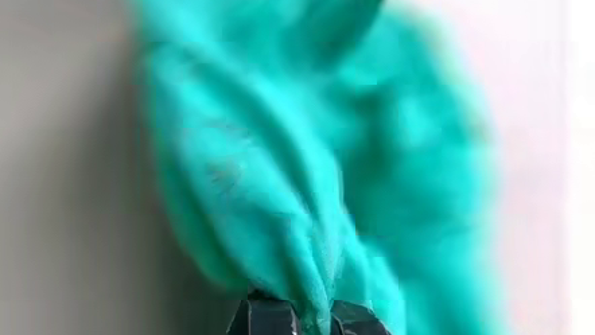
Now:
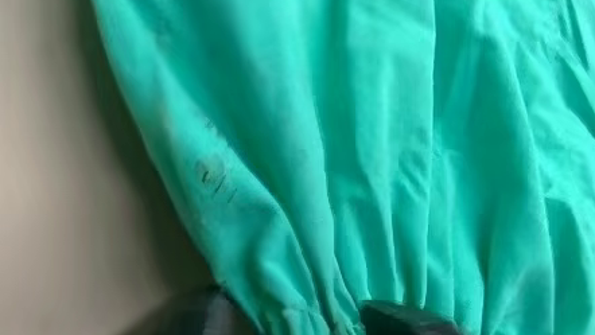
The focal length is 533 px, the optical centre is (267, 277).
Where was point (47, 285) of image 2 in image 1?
out of view
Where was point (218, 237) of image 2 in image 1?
moved
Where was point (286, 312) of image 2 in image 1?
moved
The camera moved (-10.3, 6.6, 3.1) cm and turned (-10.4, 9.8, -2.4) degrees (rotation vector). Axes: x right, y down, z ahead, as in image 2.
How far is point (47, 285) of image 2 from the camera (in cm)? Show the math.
Same point in image 1: out of view, so can't triangulate
Depth ≈ 9.2 cm
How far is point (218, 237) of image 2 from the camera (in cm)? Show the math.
Same point in image 1: it moved, so can't triangulate
Depth ≈ 9.2 cm
